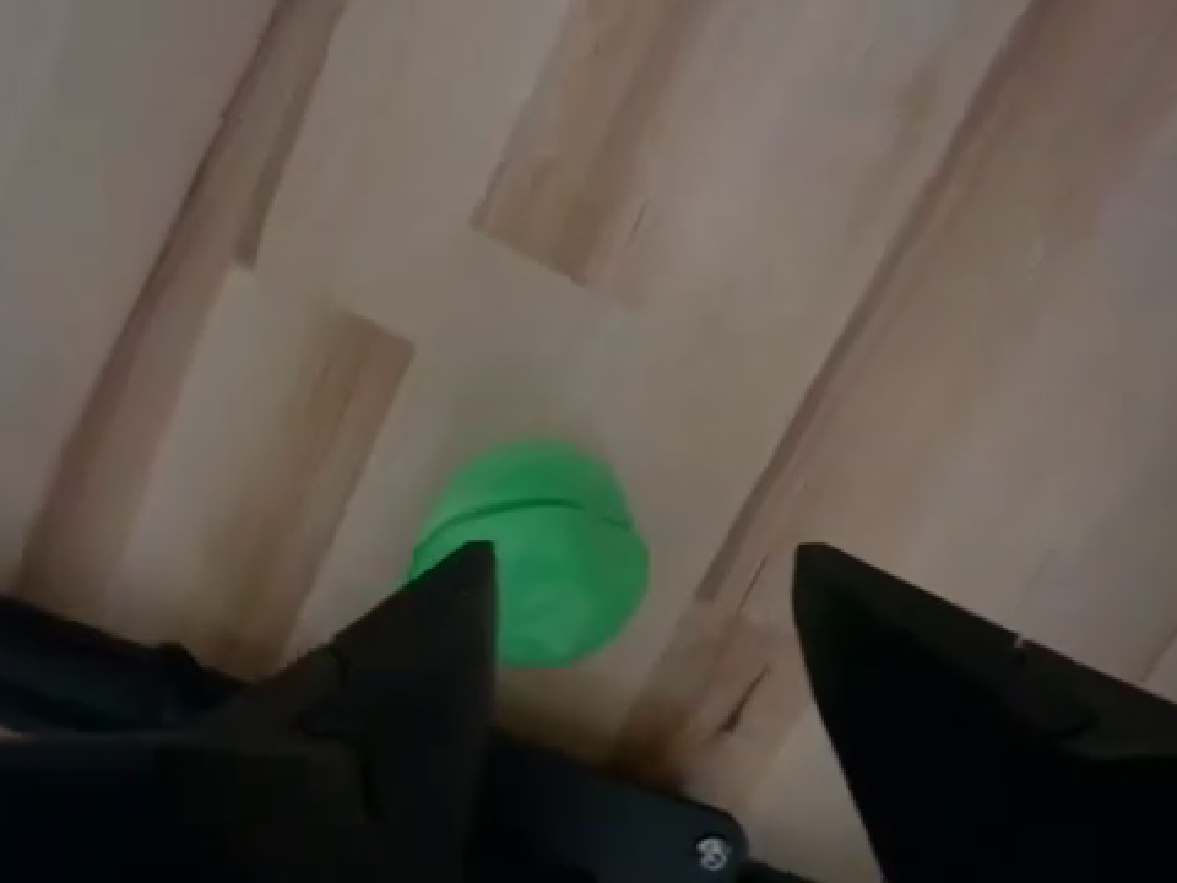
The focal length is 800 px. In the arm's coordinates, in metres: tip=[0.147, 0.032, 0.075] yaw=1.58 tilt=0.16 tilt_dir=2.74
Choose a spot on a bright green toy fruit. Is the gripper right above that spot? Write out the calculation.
Bright green toy fruit: pixel (535, 501)
Spot straight below the gripper: (603, 477)
Offset right in the picture ≈ -0.015 m
Offset up in the picture ≈ -0.001 m
Picture right, in the arm's axes = (cos(yaw), sin(yaw)) = (cos(1.58), sin(1.58)) = (-0.009, 1.000)
Picture up, in the arm's axes = (-sin(yaw), cos(yaw)) = (-1.000, -0.009)
Move = offset right · picture right + offset up · picture up = -0.015 · (-0.009, 1.000) + (-0.001) · (-1.000, -0.009) = (0.001, -0.015) m
New position = tip + move = (0.147, 0.032) + (0.001, -0.015) = (0.148, 0.017) m
Distance to move = √(0.001² + (-0.015)²) = 0.015 m
Lined up (within 0.02 m)? 0.015 < 0.02, so yes
